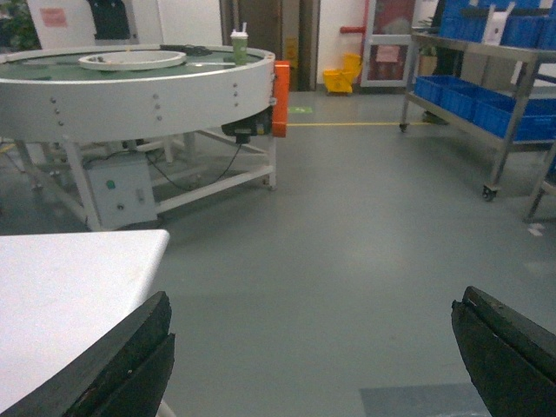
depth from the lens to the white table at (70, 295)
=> Looks like 18.3 inches.
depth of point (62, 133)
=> Looks like 55.5 inches.
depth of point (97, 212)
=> Looks like 63.9 inches.
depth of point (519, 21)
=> Looks like 90.0 inches.
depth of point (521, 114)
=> Looks like 79.6 inches.
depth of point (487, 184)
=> Looks like 90.1 inches.
